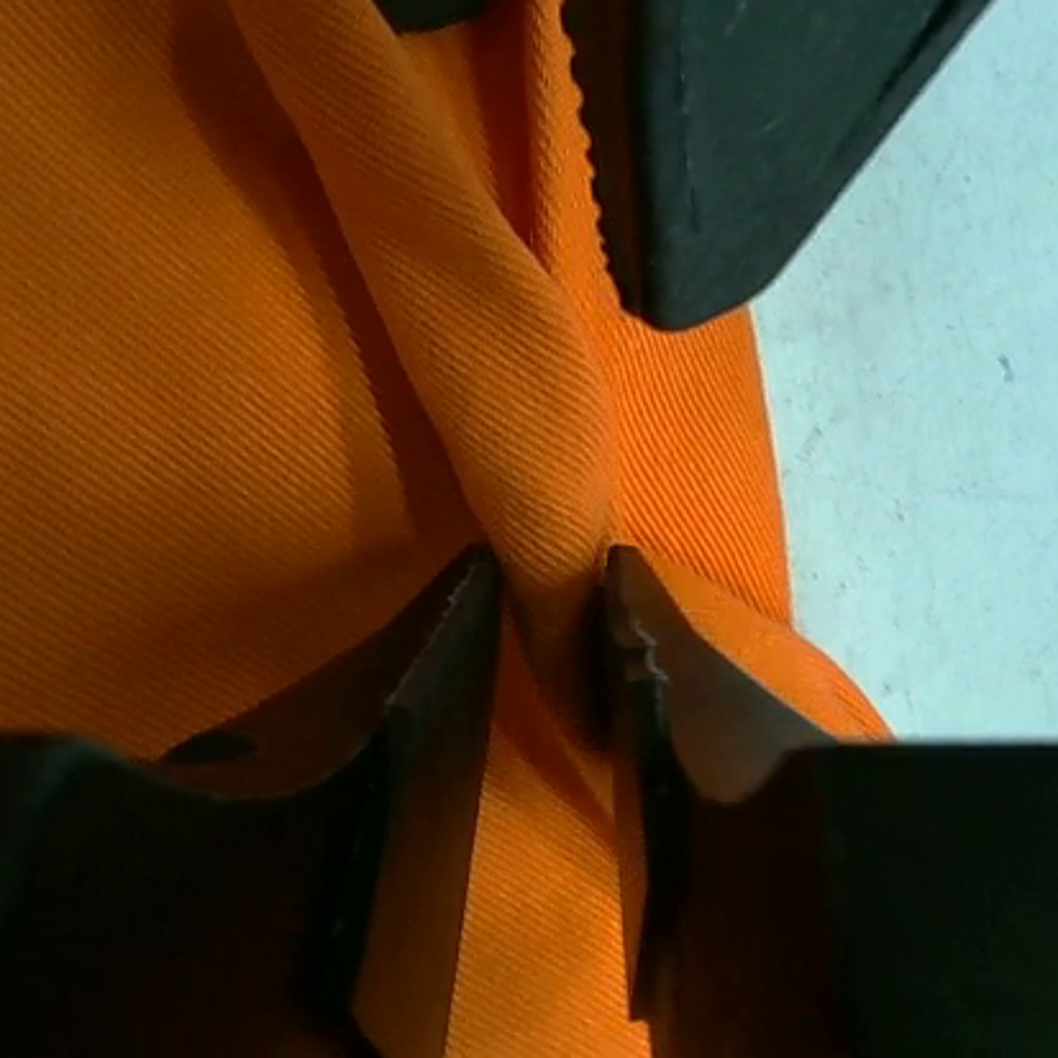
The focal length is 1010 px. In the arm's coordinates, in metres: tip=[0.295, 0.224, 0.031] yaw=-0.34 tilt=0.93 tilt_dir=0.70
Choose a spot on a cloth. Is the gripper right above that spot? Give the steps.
Cloth: pixel (195, 308)
Where the gripper would land: (548, 564)
Offset right in the image ≈ -0.046 m
Offset up in the image ≈ 0.037 m
Image right, in the arm's axes = (cos(yaw), sin(yaw)) = (cos(-0.34), sin(-0.34)) = (0.943, -0.333)
Image up, in the arm's axes = (-sin(yaw), cos(yaw)) = (0.333, 0.943)
Move = offset right × image right + offset up × image up = -0.046 × (0.943, -0.333) + 0.037 × (0.333, 0.943) = (-0.031, 0.050) m
Target = tip + move = (0.295, 0.224) + (-0.031, 0.050) = (0.264, 0.274) m
Distance to move = √((-0.031)² + 0.050²) = 0.059 m
Lined up (within 0.02 m)? 0.059 ≥ 0.02, so no
